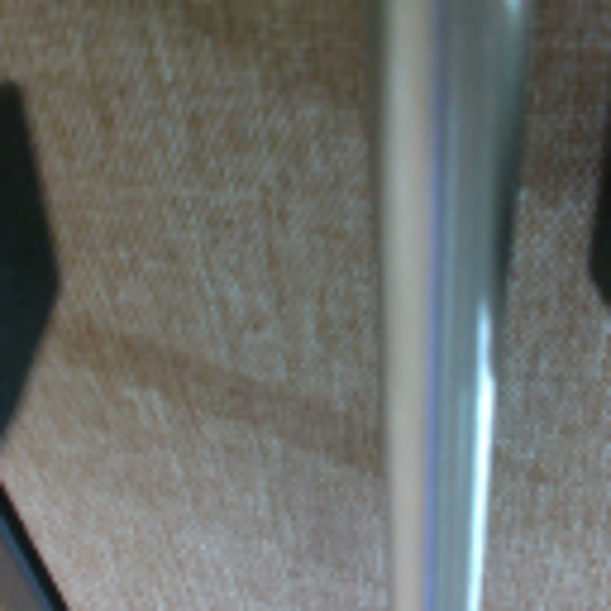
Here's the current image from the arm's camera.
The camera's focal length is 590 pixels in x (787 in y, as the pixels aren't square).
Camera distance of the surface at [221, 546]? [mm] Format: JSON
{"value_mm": 132}

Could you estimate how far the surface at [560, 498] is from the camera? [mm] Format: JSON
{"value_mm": 105}

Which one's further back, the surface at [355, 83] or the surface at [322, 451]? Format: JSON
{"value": "surface at [322, 451]"}

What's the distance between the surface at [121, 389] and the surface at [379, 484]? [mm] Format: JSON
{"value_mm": 51}

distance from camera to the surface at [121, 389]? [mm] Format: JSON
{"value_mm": 115}

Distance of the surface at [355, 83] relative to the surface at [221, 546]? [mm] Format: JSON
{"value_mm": 86}

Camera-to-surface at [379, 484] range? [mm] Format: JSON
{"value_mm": 112}

